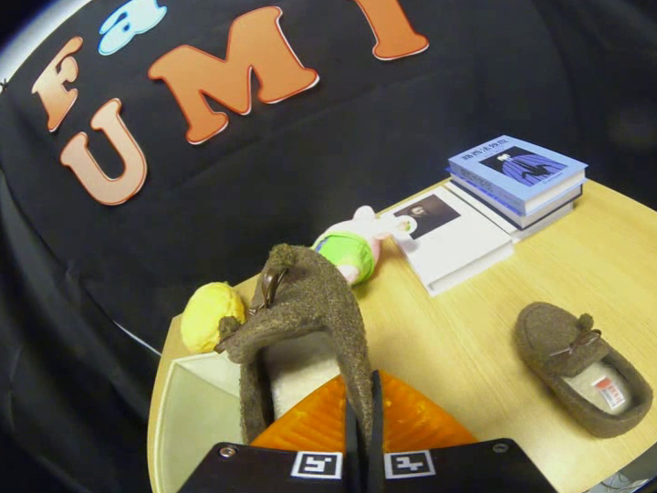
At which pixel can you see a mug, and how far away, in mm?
I can't spot any mug.

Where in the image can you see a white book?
<453, 241>

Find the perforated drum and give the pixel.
The camera can't see the perforated drum from here.

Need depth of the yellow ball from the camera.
approximately 550 millimeters

